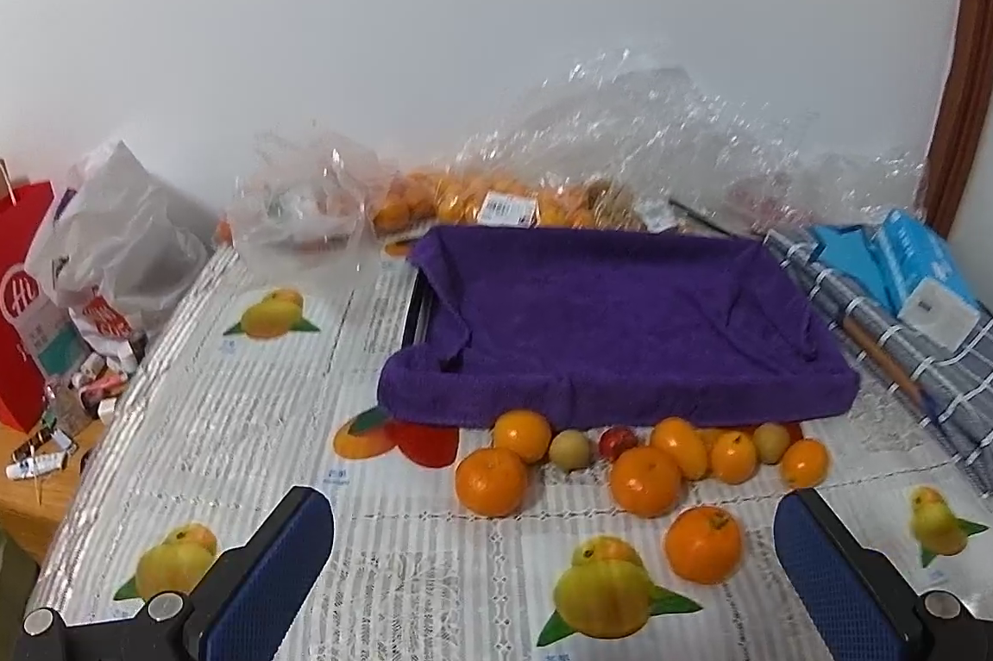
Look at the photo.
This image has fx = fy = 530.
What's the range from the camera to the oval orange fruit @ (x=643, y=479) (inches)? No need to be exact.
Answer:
11 in
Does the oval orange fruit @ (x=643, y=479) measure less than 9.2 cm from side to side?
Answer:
Yes
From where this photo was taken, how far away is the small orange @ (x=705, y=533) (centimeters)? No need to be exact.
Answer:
25 cm
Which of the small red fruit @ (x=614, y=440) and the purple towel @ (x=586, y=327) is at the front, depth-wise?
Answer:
The small red fruit
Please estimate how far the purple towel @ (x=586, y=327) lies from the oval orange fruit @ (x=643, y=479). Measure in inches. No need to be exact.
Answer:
7 in
